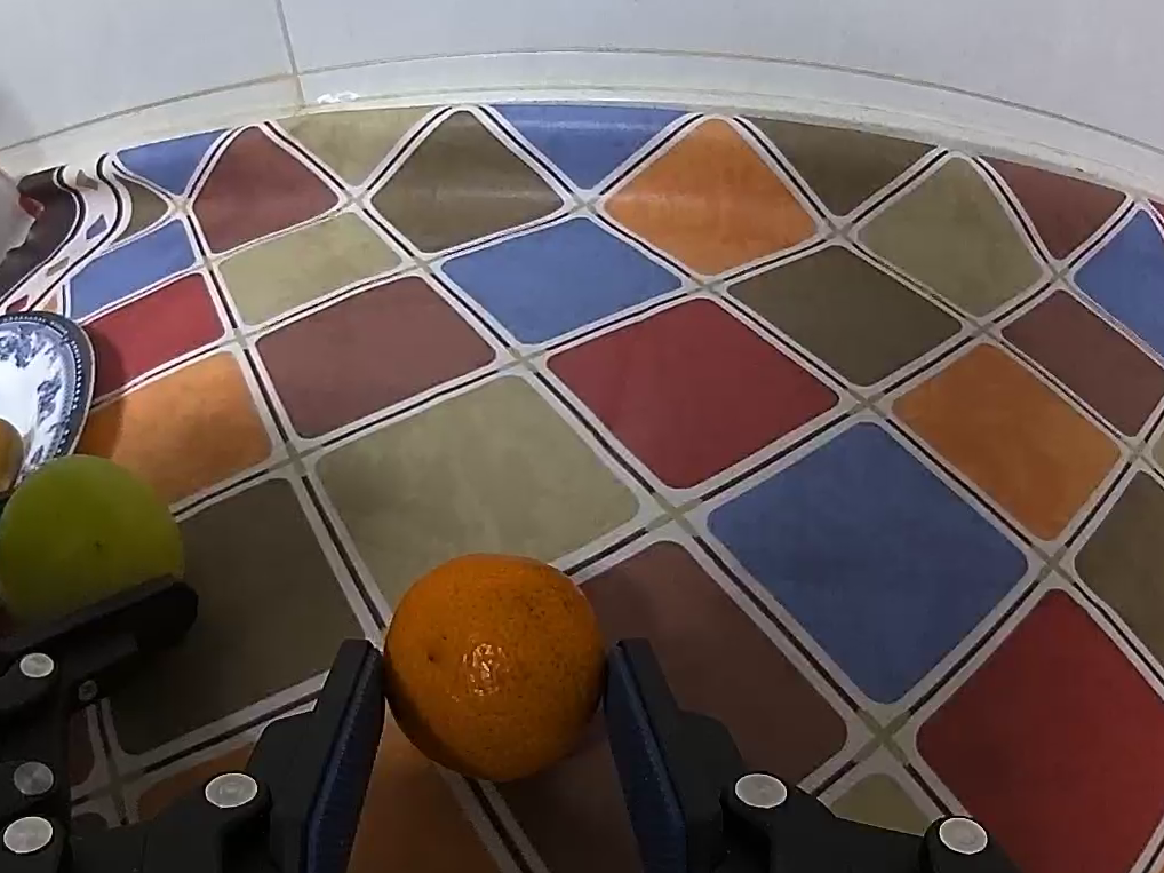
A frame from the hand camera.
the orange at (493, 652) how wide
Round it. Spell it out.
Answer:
Four centimetres.
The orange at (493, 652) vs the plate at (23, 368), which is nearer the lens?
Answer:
The orange.
